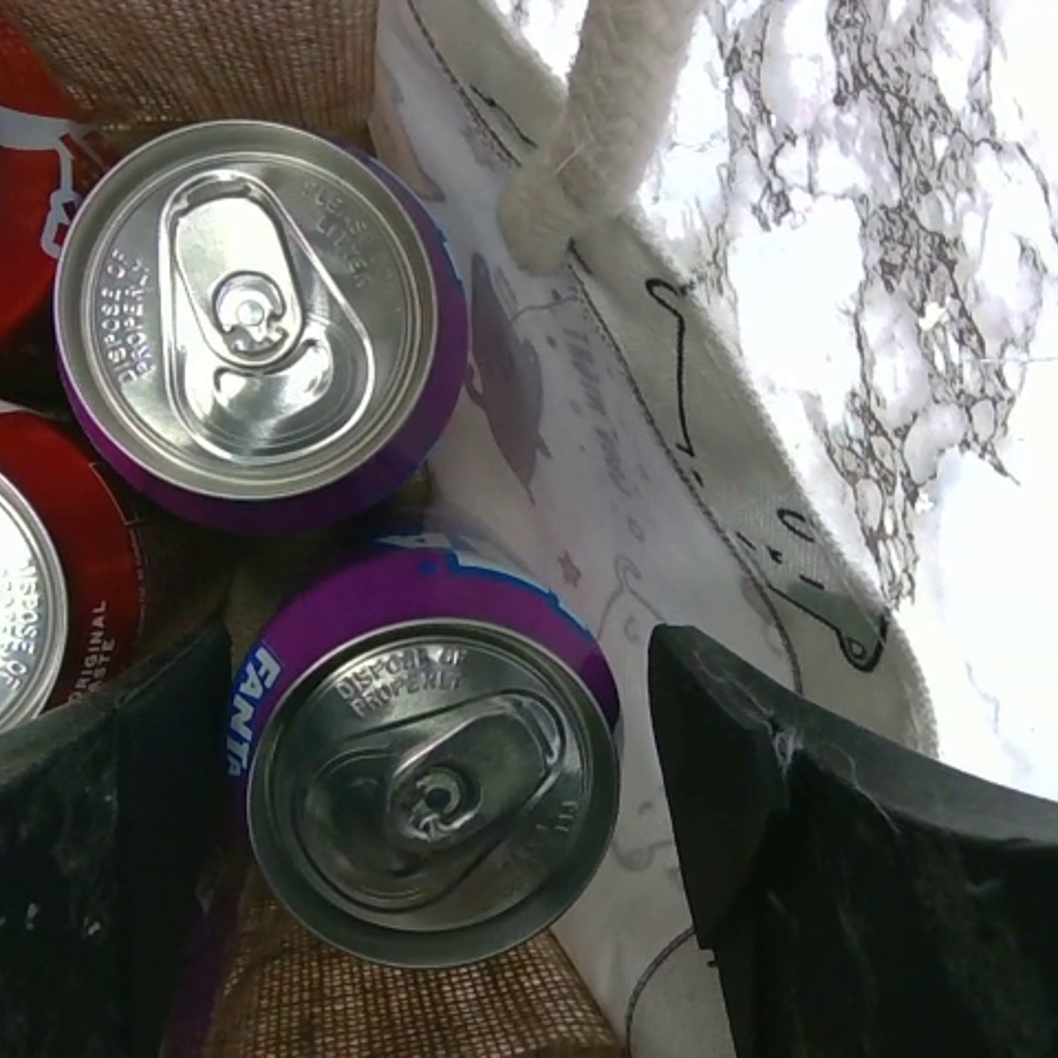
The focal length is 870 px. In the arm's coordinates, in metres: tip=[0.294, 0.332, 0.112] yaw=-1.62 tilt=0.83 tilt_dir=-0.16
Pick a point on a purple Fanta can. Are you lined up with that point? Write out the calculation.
Purple Fanta can: at (426, 710)
Going straight down, the gripper lands at: (442, 639)
Gap right in the image ≈ -0.006 m
Gap up in the image ≈ -0.004 m
Image right, in the arm's axes = (cos(yaw), sin(yaw)) = (cos(-1.62), sin(-1.62)) = (-0.049, -0.999)
Image up, in the arm's axes = (-sin(yaw), cos(yaw)) = (0.999, -0.049)
Move = gap right × image right + gap up × image up = -0.006 × (-0.049, -0.999) + (-0.004) × (0.999, -0.049) = (-0.004, 0.006) m
Goal = tip + move = (0.294, 0.332) + (-0.004, 0.006) = (0.290, 0.338) m
Length of the move = √((-0.004)² + 0.006²) = 0.007 m
Lined up (within 0.02 m)? 0.007 < 0.02, so yes
